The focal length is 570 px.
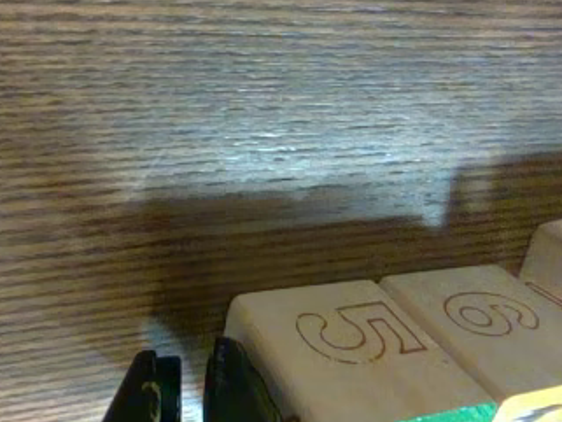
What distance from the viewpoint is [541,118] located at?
4.58 inches

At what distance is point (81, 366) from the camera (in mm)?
96

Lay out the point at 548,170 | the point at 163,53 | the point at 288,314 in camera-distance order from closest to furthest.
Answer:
the point at 163,53 → the point at 288,314 → the point at 548,170

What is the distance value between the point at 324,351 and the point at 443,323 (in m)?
0.02

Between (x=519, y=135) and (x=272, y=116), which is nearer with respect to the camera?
(x=272, y=116)

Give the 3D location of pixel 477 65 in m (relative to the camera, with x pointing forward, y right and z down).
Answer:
(0.103, 0.033, -0.025)

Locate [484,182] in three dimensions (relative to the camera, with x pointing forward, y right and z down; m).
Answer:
(0.118, 0.038, -0.006)

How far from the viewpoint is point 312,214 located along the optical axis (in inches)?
4.03

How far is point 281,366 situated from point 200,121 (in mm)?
39

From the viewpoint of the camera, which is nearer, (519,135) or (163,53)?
(163,53)

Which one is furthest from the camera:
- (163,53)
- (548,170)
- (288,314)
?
(548,170)

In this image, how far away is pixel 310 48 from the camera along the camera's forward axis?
0.09 metres

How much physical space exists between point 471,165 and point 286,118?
4.2cm

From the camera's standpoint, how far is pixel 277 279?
106 millimetres

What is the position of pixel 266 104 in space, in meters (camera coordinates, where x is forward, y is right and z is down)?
(0.088, -0.002, -0.016)

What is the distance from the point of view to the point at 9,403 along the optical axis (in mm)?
93

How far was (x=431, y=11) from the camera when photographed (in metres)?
0.09

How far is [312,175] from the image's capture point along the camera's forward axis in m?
0.10

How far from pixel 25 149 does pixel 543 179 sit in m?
0.10

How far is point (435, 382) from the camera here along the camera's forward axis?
0.303 ft

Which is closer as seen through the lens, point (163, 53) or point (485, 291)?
point (163, 53)

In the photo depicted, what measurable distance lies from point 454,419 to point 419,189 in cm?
4.0

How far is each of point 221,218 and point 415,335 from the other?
1.49 inches
